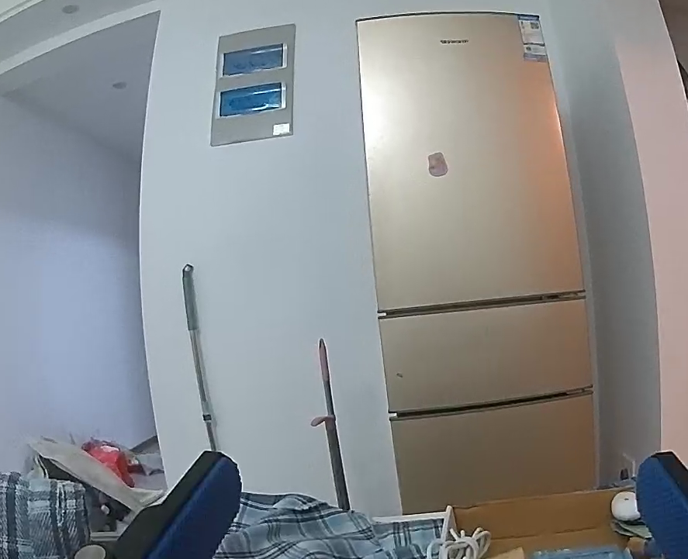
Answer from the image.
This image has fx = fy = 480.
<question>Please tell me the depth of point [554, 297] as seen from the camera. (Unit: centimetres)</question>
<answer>Approx. 108.5 centimetres</answer>
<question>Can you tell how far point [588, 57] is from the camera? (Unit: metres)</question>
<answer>Approx. 1.381 metres</answer>
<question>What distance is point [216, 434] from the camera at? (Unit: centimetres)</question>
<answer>Approx. 166.8 centimetres</answer>
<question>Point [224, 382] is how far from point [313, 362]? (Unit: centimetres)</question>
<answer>Approx. 34.6 centimetres</answer>
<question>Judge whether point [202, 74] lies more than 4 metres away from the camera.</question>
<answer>Nope</answer>
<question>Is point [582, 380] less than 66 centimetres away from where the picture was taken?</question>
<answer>Nope</answer>
